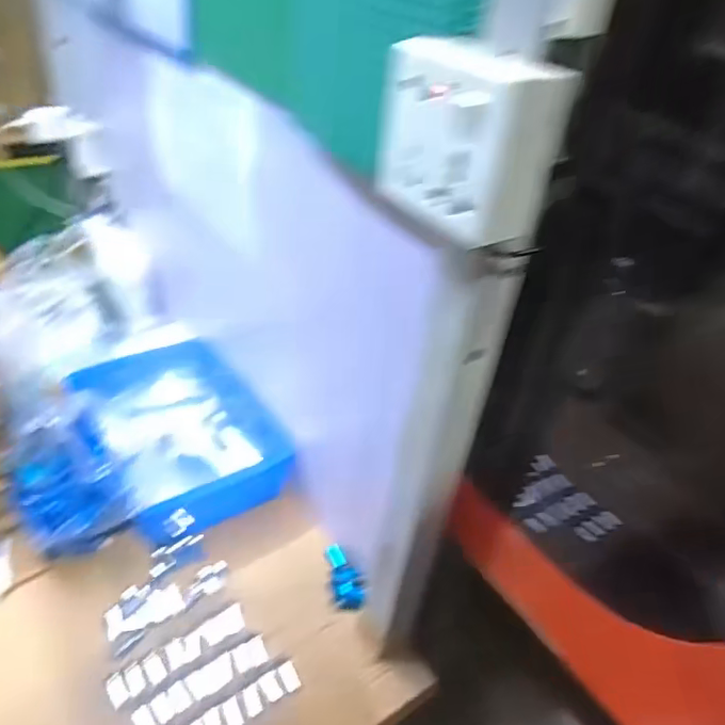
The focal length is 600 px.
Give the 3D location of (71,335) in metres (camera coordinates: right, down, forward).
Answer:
(-0.527, -0.049, 1.096)

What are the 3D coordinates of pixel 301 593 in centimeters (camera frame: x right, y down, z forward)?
(-7.4, 27.7, 72.6)

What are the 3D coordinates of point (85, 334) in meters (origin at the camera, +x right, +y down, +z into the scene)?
(-0.507, -0.052, 1.108)

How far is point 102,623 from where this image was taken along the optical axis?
0.674 m

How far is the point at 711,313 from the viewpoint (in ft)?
1.800

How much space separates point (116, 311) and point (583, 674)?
0.935 meters

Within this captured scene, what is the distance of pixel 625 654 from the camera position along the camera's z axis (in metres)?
0.511

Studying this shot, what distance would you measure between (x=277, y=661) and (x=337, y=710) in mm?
81

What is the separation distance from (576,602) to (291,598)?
336mm

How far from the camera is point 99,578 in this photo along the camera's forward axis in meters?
0.714

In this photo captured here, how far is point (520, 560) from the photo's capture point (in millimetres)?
562

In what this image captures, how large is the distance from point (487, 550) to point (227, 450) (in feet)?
1.512

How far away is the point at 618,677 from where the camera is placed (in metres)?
0.518

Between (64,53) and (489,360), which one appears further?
(64,53)

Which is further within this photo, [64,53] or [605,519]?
[64,53]

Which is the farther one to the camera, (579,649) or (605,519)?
(605,519)

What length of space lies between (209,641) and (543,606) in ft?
1.197

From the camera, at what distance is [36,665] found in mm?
640

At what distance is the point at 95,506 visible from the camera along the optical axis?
702 millimetres

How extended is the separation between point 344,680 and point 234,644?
12.8 cm

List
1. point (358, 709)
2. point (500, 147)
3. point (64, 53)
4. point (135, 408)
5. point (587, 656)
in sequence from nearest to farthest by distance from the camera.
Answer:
point (500, 147) < point (587, 656) < point (358, 709) < point (135, 408) < point (64, 53)

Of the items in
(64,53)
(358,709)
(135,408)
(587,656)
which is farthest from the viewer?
(64,53)

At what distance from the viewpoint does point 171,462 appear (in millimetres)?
887
